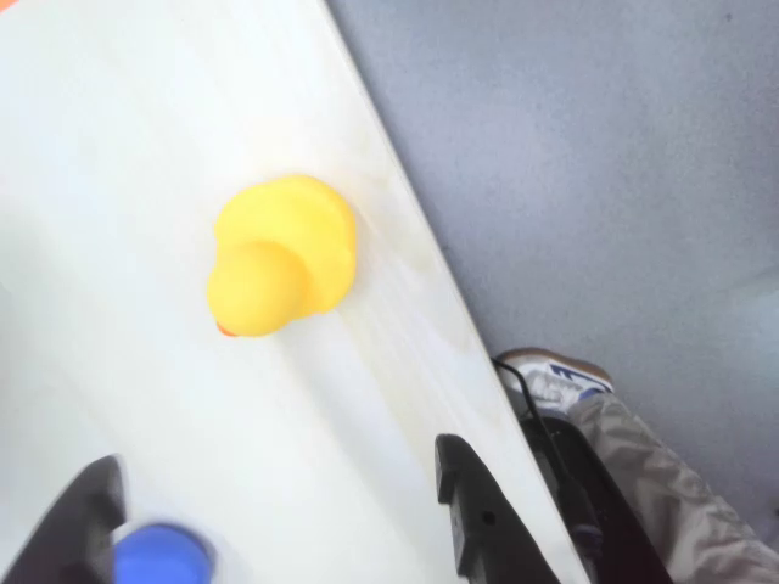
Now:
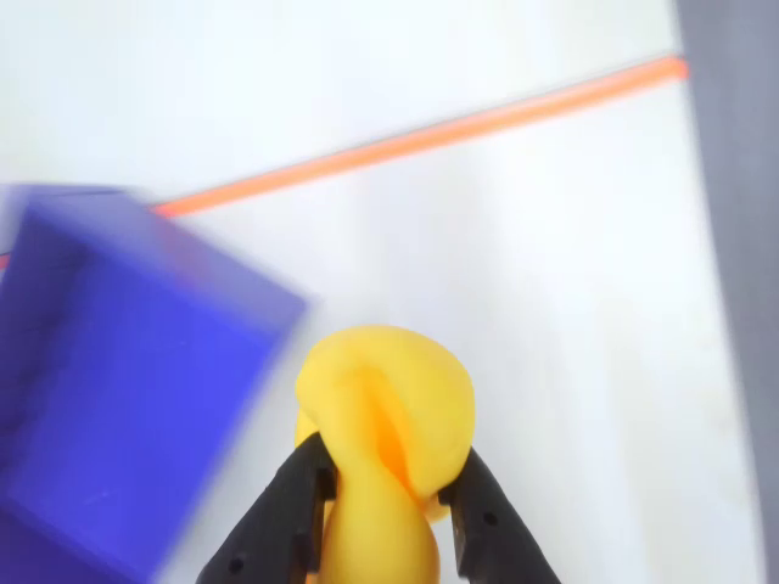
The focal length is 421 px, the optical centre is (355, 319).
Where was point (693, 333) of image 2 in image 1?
[381, 202]
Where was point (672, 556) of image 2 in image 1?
[407, 430]
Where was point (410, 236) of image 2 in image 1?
[66, 146]
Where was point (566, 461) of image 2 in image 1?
[289, 361]
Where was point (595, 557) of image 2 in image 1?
[337, 448]
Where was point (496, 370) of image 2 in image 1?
[198, 282]
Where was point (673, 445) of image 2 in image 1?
[384, 321]
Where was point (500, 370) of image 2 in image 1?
[203, 281]
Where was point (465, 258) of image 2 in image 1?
[134, 161]
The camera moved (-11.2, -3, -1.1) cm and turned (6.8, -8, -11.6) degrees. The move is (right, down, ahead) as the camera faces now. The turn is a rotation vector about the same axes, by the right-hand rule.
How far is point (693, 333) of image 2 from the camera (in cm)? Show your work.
Same point in image 1: (381, 202)
Lens distortion: small
Without the rotation = (381, 202) rotated by (-6.8, 8, 11.6) degrees = (457, 266)
Parallax in x = 457 - 693 = -236 px
Pixels from centre = 457 - 355 = 102 px
Depth = (focal length * move right - pixels from centre * move ahead) / parallax = (421 * (-11.2) - 102 * (-1.1)) / (-236) = (-4715.2 - (-112.2)) / (-236) = -4603 / (-236) = 19.5 cm
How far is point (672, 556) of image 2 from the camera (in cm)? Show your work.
Same point in image 1: (407, 430)
Lens distortion: small
Without the rotation = (407, 430) rotated by (-6.8, 8, 11.6) degrees = (441, 504)
Parallax in x = 441 - 672 = -231 px
Pixels from centre = 441 - 355 = 86 px
Depth = (focal length * move right - pixels from centre * move ahead) / parallax = (421 * (-11.2) - 86 * (-1.1)) / (-231) = (-4715.2 - (-94.6)) / (-231) = -4620.6 / (-231) = 20.0 cm
